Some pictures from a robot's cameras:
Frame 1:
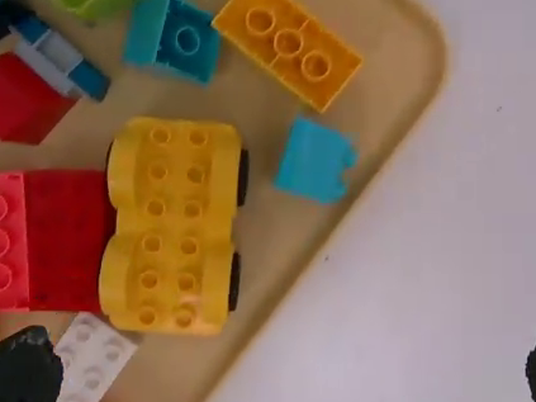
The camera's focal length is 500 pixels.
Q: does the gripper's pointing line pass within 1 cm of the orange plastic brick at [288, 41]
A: Nope
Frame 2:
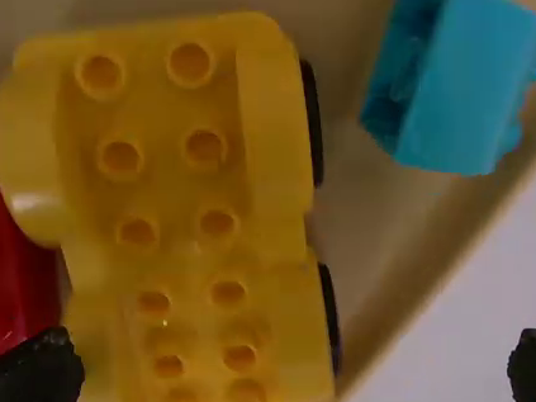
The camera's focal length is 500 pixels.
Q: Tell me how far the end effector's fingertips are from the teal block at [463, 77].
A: approx 6.1 cm
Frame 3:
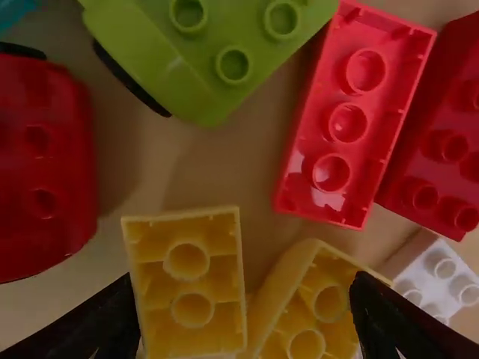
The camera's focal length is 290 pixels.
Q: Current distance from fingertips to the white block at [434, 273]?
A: Roughly 7.3 cm.
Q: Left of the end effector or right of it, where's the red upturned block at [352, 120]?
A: Should be right.
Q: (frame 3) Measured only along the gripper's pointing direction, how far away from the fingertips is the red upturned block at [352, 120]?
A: 2.4 cm in the pointing direction.
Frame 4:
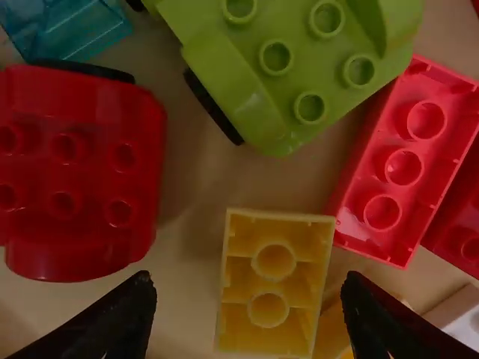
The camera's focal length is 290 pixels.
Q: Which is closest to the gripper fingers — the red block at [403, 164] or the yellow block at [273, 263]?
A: I'd say the yellow block.
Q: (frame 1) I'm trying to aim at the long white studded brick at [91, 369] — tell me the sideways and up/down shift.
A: 9.5 cm left and 11.3 cm down should do it.
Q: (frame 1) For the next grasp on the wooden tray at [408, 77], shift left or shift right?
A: I'd say right.
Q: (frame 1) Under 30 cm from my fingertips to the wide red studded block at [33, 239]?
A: Yep
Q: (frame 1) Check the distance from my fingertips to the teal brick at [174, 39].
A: Something like 16.6 cm.
